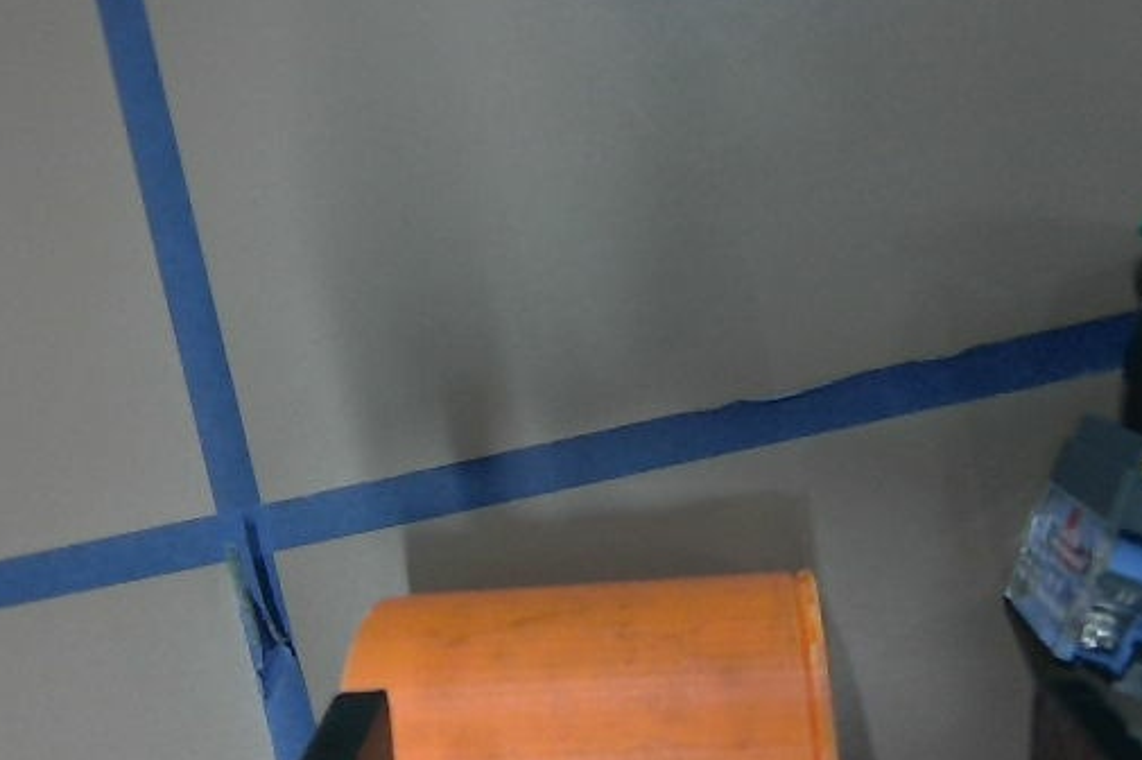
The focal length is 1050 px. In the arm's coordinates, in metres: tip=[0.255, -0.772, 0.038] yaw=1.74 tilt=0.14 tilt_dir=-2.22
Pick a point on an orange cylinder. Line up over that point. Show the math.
Orange cylinder: pixel (607, 720)
Where the gripper would land: (703, 697)
Gap right in the picture ≈ -0.015 m
Gap up in the picture ≈ -0.004 m
Picture right, in the arm's axes = (cos(yaw), sin(yaw)) = (cos(1.74), sin(1.74)) = (-0.168, 0.986)
Picture up, in the arm's axes = (-sin(yaw), cos(yaw)) = (-0.986, -0.168)
Move = gap right × picture right + gap up × picture up = -0.015 × (-0.168, 0.986) + (-0.004) × (-0.986, -0.168) = (0.006, -0.014) m
Goal = tip + move = (0.255, -0.772) + (0.006, -0.014) = (0.261, -0.786) m
Distance to move = √(0.006² + (-0.014)²) = 0.015 m
Lined up to begin with (within 0.02 m)? 0.015 < 0.02, so yes
